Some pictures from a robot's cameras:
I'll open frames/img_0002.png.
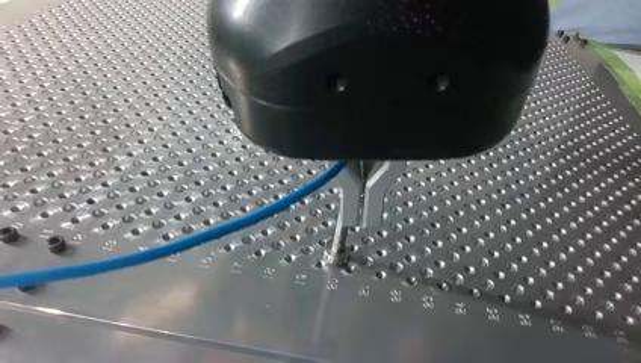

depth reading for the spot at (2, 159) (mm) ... 336
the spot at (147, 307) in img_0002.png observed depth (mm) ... 253
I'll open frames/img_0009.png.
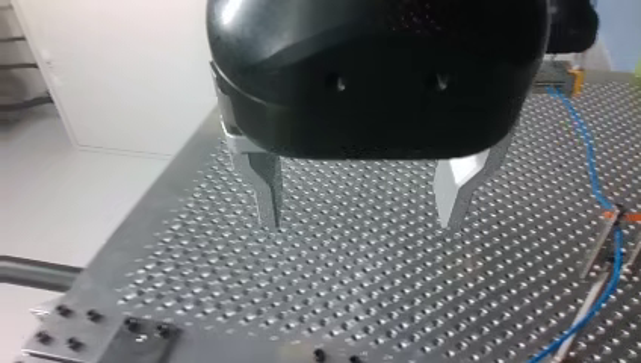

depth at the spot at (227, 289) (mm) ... 452
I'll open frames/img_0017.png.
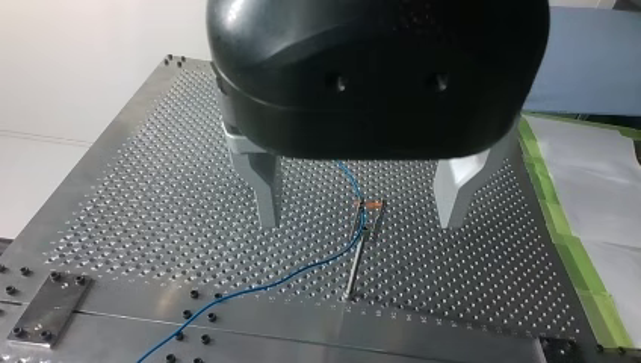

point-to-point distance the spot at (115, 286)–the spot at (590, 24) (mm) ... 1368
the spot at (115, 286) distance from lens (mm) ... 580
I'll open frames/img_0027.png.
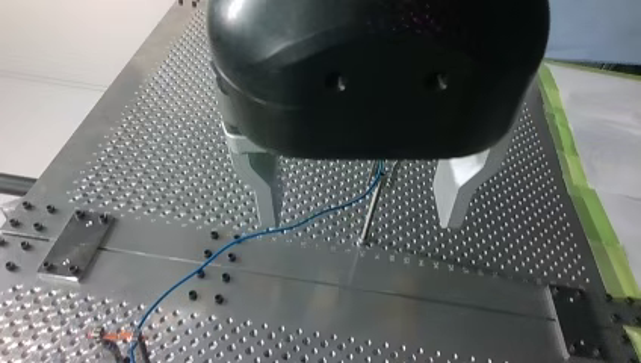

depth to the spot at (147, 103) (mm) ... 774
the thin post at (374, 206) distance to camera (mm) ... 579
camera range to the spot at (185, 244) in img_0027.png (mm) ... 587
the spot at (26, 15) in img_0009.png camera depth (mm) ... 1521
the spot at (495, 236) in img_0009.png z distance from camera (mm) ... 502
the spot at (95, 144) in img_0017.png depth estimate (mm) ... 796
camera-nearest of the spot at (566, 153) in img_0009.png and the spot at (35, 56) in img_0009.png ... spot at (566, 153) in img_0009.png
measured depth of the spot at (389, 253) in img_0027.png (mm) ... 619
